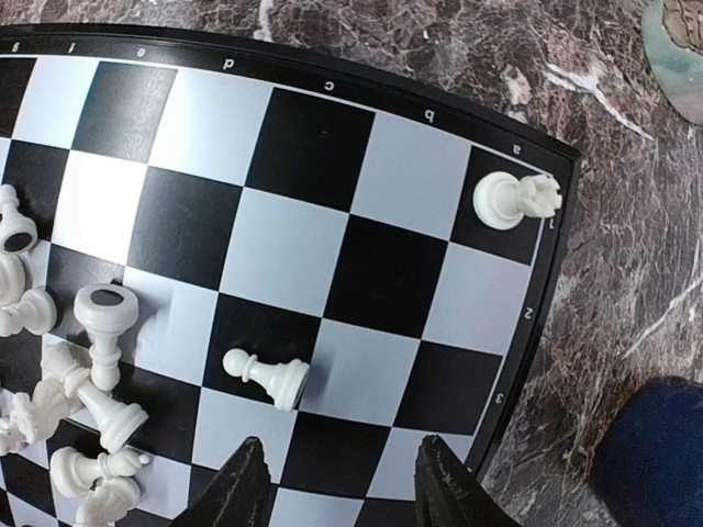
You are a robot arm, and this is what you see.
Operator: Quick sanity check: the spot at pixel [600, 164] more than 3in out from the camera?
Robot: Yes
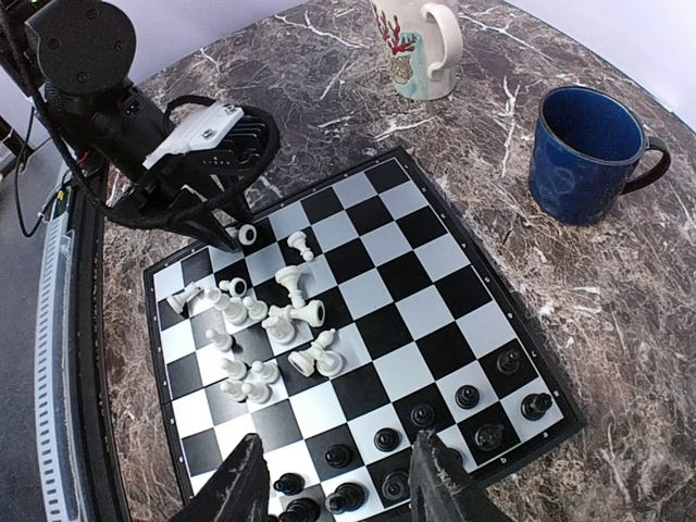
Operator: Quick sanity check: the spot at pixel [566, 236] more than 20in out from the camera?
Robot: No
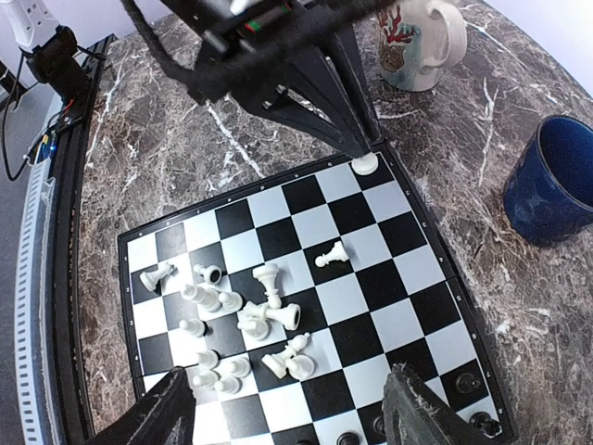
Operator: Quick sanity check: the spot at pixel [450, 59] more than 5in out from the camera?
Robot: Yes
